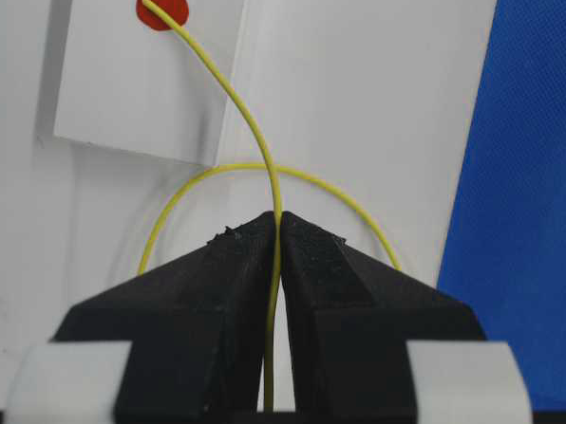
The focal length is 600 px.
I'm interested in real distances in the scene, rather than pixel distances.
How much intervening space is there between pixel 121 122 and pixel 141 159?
0.02 metres

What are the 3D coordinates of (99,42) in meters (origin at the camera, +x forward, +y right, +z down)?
(0.193, -0.059, -0.055)

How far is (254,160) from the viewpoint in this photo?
8.69 inches

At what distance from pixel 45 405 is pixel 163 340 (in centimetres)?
1.4

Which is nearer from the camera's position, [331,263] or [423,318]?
[423,318]

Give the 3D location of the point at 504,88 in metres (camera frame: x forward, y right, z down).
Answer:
(0.227, 0.083, -0.046)

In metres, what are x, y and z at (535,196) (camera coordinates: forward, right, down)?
(0.232, 0.096, -0.006)

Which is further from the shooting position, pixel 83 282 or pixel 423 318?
pixel 83 282

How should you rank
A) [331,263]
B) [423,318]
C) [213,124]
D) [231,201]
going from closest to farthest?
1. [423,318]
2. [331,263]
3. [213,124]
4. [231,201]

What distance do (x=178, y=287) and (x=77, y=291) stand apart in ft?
0.49

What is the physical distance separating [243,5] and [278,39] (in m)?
0.02

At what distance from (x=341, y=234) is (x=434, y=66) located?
70 mm

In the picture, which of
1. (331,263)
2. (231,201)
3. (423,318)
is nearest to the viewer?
(423,318)

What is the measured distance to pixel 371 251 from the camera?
0.23m

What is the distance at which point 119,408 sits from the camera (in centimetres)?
6.1

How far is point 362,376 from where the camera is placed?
6.6 cm

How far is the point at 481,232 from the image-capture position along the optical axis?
23.4 cm

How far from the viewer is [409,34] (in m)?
0.22

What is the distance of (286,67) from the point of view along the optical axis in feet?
0.71

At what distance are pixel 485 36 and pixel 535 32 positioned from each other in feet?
0.07

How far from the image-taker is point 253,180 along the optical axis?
22.1 centimetres

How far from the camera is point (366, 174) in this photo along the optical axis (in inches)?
8.75

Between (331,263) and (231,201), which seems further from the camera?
(231,201)
